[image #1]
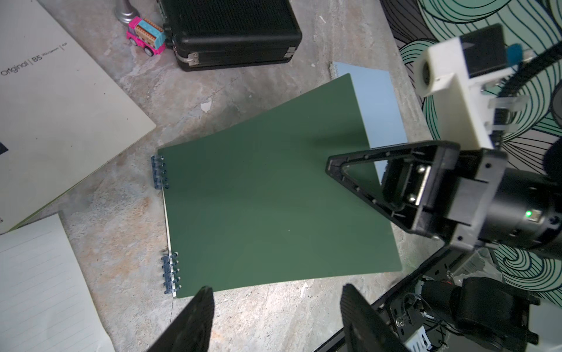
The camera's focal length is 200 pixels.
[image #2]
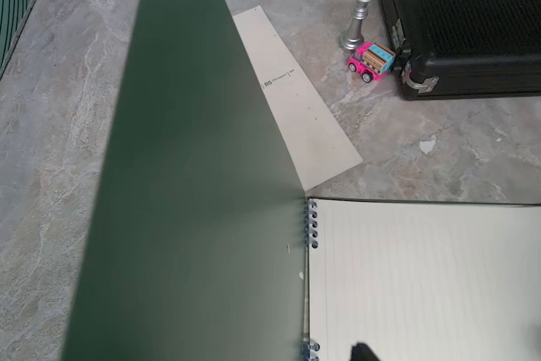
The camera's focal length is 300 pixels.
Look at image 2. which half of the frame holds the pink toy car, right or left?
Right.
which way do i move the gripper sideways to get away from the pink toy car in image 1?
Right.
